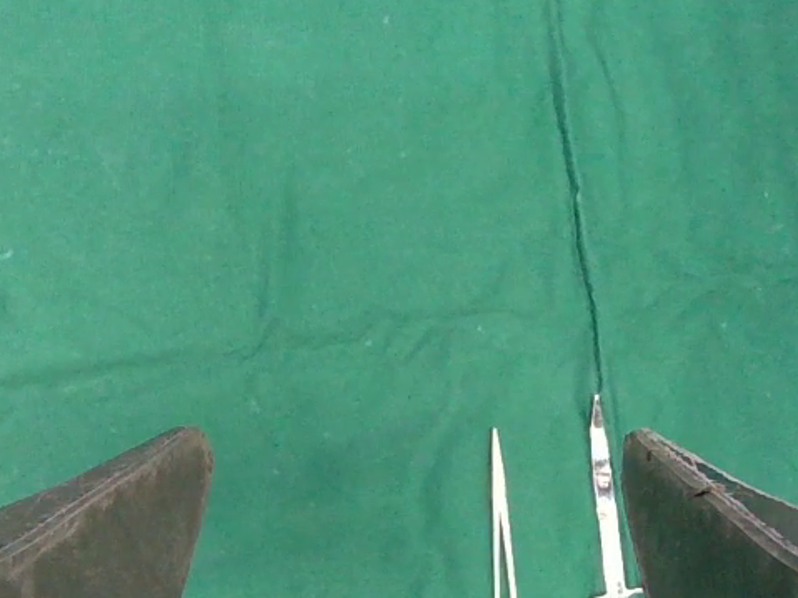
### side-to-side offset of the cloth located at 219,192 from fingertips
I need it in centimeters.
9 left

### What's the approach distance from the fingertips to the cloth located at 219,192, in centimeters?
18

